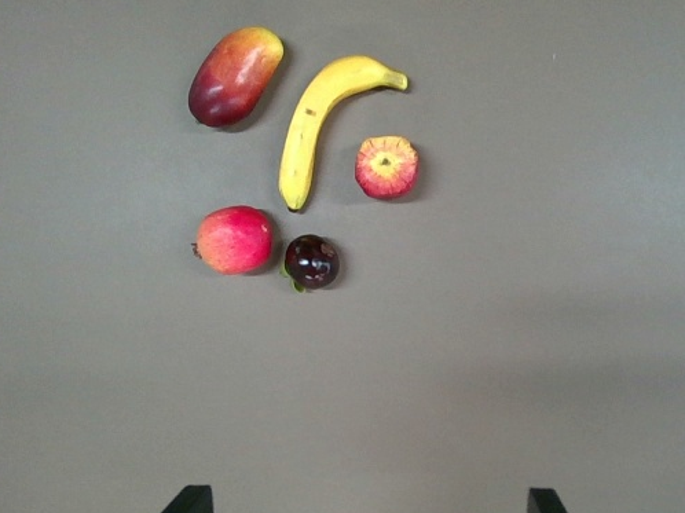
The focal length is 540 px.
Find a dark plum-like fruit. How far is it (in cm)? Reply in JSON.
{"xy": [311, 263], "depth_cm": 57.5}
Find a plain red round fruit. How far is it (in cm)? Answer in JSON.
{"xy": [235, 238], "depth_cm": 56.2}
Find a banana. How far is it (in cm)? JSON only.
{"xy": [351, 74], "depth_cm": 56.5}
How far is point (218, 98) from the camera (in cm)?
55.5
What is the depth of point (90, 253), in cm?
63.0
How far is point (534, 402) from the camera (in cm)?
64.2
